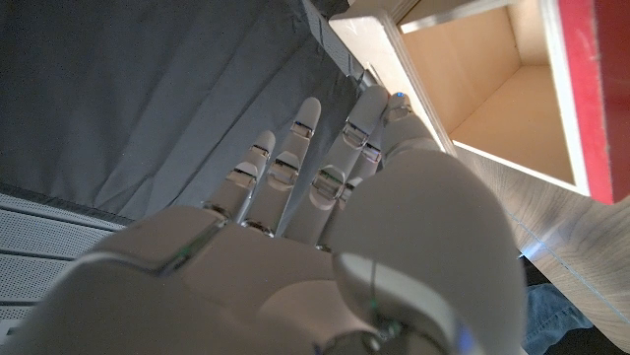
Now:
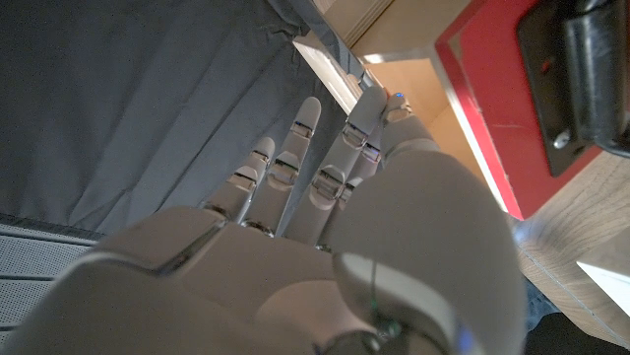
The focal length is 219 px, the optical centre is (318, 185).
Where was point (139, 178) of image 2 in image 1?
[161, 164]
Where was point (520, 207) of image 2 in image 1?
[613, 188]
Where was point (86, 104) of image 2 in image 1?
[116, 87]
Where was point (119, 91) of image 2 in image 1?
[148, 75]
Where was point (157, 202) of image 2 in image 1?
[178, 189]
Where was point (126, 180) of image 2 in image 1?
[149, 166]
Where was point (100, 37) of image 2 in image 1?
[133, 21]
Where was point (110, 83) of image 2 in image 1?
[140, 67]
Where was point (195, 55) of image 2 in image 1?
[222, 42]
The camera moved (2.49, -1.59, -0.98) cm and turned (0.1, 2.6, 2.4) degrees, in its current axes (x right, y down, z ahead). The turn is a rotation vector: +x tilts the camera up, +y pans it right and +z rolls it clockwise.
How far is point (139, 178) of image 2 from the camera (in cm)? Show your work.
Match in image 1: (161, 164)
Lens distortion: small
With the camera's turn undone = (161, 164) rotated by (-0.1, -2.6, -2.4) degrees = (145, 171)
Shift in y = 171 - 178 = -7 px, too small to triangulate
Estimated depth ≈ 57.7 cm
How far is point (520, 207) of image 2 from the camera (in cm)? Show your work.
Match in image 1: (613, 188)
Lens distortion: small
With the camera's turn undone = (613, 188) rotated by (-0.1, -2.6, -2.4) degrees = (587, 177)
Shift in x = 587 - 520 = 67 px
Pixels from centre = 587 - 318 = 269 px
Depth = (focal length × move right - pixels from centre × move ahead) / shift = (219 × 2.49 - 269 × (-0.98)) / 67 = (545.31 - (-263.62)) / 67 = 808.93 / 67 = 12.1 cm
